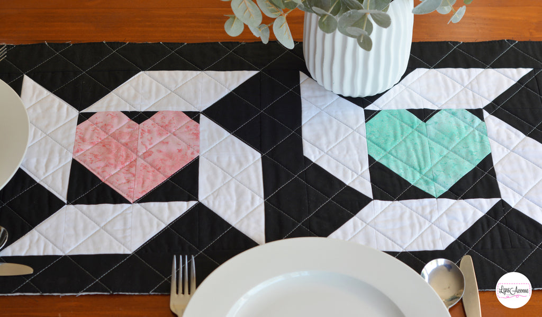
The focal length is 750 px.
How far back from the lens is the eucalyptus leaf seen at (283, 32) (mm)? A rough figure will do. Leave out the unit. 815
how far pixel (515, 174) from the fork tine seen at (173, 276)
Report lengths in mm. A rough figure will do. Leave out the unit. 430
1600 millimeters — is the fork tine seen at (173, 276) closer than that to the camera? yes
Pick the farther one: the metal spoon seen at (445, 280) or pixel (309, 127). pixel (309, 127)
